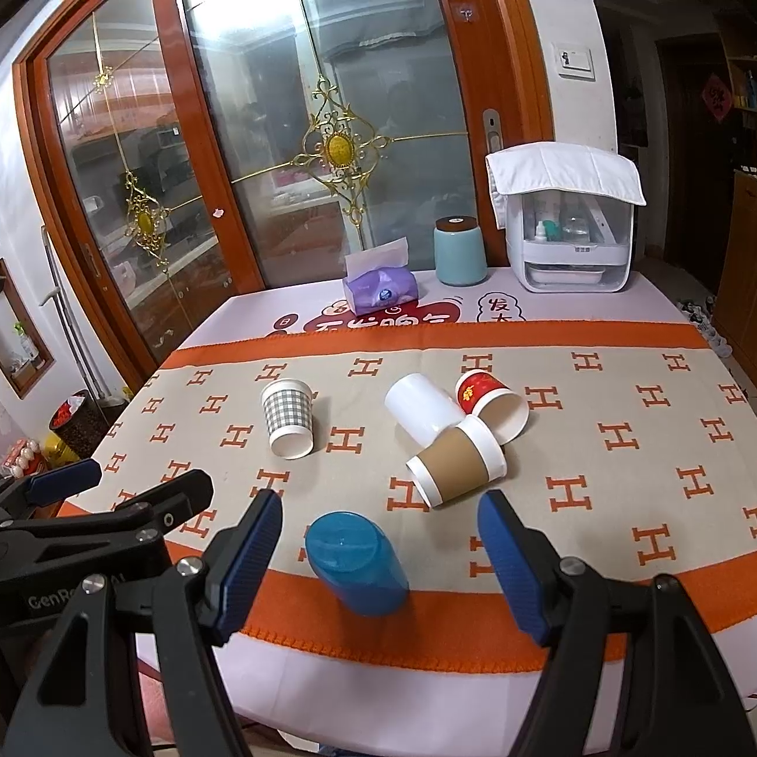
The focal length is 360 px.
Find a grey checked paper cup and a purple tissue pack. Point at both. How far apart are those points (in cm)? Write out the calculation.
Grey checked paper cup: pixel (286, 398), depth ~ 43.6 cm
Purple tissue pack: pixel (377, 282), depth ~ 67.0 cm
Difference in the image plane ~ 25.2 cm
Depth difference = 67.0 - 43.6 = 23.4 cm
Total distance = sqrt(difference in the image plane**2 + depth difference**2) = sqrt(25.2**2 + 23.4**2) = 34.4 cm
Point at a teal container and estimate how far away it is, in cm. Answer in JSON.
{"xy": [460, 264], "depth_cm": 68.1}
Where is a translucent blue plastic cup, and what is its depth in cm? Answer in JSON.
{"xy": [350, 555], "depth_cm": 23.0}
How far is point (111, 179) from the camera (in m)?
0.823
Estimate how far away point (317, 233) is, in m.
0.834
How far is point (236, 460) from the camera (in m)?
0.457
